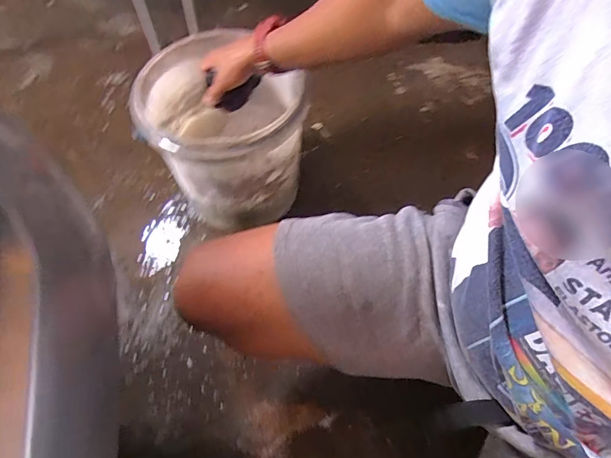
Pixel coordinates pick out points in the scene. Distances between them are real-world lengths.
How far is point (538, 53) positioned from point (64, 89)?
1.24 meters

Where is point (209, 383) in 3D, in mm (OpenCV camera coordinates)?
(-177, 283, 744)

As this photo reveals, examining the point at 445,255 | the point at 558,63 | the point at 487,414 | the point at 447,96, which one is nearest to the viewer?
the point at 558,63

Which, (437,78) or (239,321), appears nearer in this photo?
(239,321)

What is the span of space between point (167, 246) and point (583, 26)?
84.8 cm

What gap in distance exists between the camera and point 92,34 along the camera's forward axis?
4.236 feet

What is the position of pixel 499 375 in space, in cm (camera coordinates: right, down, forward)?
(18.8, 14.2, 39.4)

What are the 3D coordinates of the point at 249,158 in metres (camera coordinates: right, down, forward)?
(-0.091, -0.114, 0.661)

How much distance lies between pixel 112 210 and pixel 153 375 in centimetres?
39.3

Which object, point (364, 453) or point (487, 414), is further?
point (364, 453)

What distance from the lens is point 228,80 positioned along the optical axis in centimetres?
62.4

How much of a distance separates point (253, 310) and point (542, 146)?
34.4 cm

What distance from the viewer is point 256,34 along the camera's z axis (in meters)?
0.56

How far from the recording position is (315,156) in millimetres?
1029

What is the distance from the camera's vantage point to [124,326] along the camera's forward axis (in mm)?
818

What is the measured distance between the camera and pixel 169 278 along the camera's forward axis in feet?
2.77

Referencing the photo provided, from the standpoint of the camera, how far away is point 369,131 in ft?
3.48

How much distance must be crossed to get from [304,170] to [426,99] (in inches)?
14.78

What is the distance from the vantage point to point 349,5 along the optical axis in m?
0.47

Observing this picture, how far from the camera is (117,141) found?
41.79 inches

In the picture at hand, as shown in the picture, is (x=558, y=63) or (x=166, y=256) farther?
(x=166, y=256)

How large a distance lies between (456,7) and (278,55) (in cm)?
28.5

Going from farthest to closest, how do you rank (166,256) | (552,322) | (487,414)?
1. (166,256)
2. (487,414)
3. (552,322)
